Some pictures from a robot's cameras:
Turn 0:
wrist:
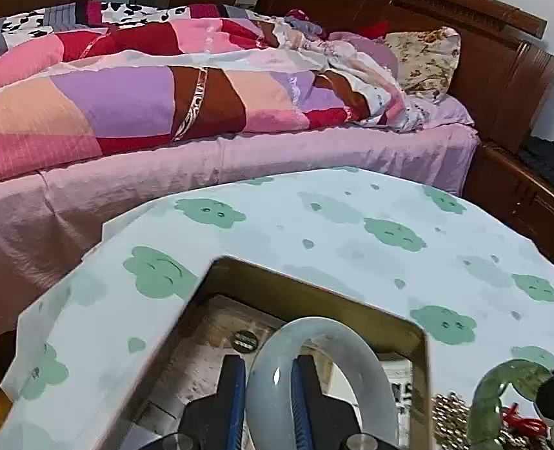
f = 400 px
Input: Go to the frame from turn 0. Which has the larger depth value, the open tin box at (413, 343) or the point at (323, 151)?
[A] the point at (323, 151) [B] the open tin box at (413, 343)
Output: A
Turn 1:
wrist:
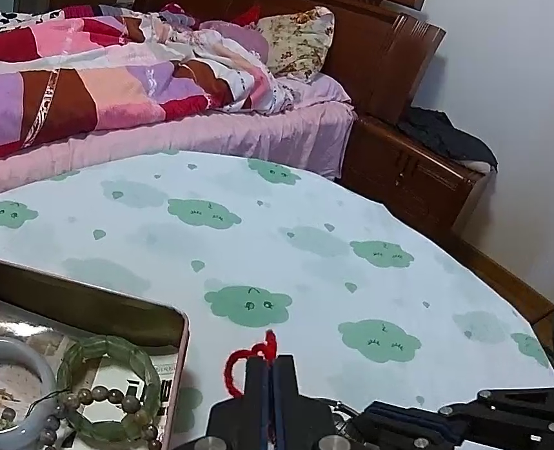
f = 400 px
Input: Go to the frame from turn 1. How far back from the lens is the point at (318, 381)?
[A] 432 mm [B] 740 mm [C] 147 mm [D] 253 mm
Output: D
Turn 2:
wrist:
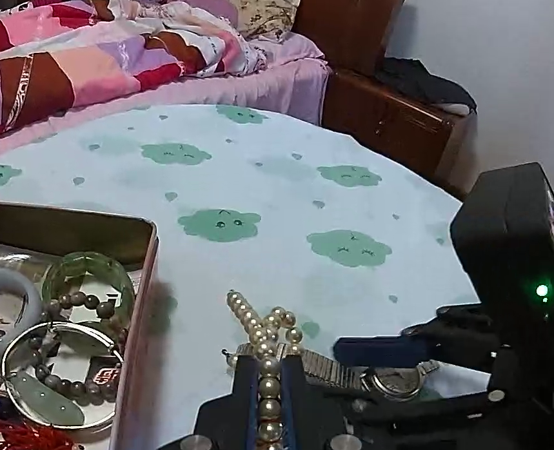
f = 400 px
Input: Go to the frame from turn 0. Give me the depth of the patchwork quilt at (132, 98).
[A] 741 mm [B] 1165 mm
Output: A
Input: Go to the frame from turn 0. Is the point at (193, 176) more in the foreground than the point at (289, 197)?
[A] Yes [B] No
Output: B
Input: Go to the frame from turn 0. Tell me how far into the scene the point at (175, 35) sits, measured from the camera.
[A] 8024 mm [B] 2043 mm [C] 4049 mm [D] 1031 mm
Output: D
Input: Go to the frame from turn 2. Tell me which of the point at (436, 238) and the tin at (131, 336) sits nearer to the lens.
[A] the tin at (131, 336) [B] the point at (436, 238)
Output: A
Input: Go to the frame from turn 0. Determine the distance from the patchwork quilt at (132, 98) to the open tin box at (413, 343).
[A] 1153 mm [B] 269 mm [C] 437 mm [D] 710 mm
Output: D
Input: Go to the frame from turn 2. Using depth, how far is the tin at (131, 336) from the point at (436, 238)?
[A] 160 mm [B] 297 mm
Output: B
